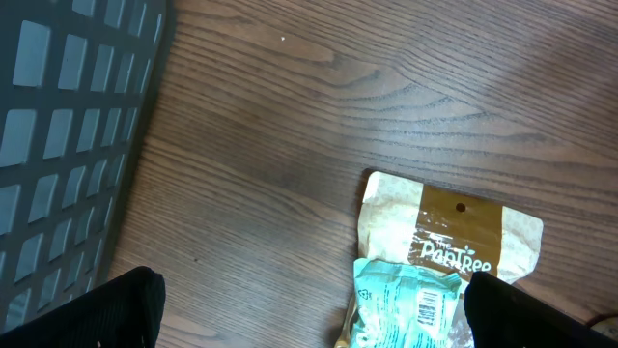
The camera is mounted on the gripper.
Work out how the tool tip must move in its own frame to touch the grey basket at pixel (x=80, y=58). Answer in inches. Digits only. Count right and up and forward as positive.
(-4.4, 2.2, 3.5)

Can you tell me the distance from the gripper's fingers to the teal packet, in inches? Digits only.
6.7

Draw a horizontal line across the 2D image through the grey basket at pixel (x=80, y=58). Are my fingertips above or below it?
below

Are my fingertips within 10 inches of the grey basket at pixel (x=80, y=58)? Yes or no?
yes

